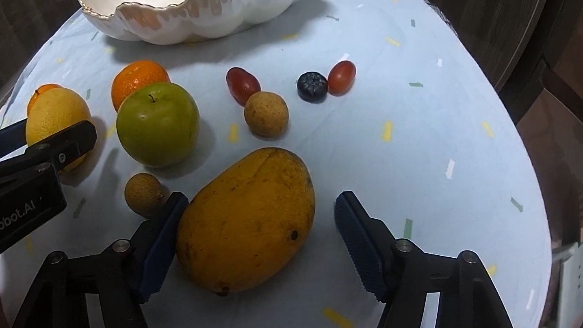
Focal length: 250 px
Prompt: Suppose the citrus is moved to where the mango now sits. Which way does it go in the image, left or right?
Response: right

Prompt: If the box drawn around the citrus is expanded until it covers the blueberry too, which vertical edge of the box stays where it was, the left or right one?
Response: left

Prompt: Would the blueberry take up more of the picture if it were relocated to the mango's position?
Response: yes

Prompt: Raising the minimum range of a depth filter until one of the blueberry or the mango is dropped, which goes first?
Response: the mango

